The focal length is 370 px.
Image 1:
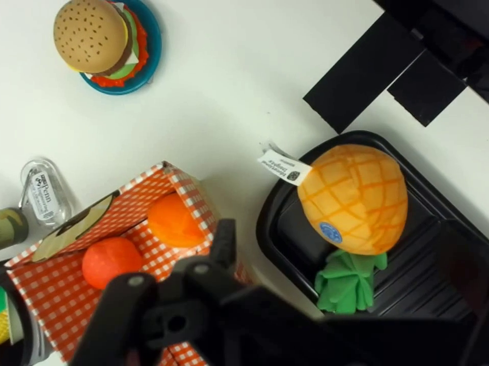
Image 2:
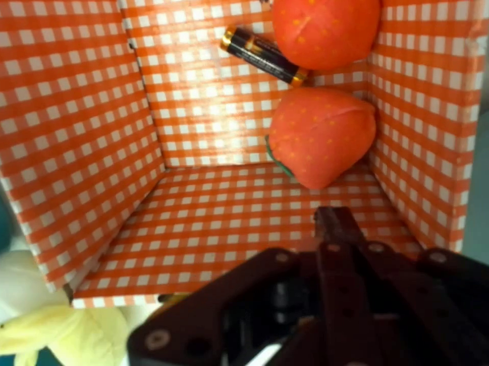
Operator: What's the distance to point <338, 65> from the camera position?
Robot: 19.9 centimeters.
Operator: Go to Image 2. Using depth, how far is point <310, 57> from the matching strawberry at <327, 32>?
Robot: 1.6 centimeters.
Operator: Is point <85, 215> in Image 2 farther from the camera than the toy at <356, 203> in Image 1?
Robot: No.
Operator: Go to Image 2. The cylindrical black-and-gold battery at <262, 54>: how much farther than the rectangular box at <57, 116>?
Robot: 2.7 centimeters.
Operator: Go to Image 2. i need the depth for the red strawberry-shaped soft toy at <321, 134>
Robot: 19.0 centimeters.
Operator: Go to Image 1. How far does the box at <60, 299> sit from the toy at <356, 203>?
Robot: 28.2 centimeters.
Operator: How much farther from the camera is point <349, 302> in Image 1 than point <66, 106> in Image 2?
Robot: 14.0 centimeters.
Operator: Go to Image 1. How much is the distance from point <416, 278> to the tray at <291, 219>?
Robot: 13.3 centimeters.
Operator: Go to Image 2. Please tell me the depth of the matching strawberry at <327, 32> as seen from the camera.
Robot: 17.5 centimeters.
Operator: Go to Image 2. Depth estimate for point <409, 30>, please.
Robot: 15.7 centimeters.
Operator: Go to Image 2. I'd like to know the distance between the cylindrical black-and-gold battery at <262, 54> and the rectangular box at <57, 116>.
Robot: 10.7 centimeters.
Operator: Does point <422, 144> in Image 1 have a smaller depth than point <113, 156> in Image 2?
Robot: No.
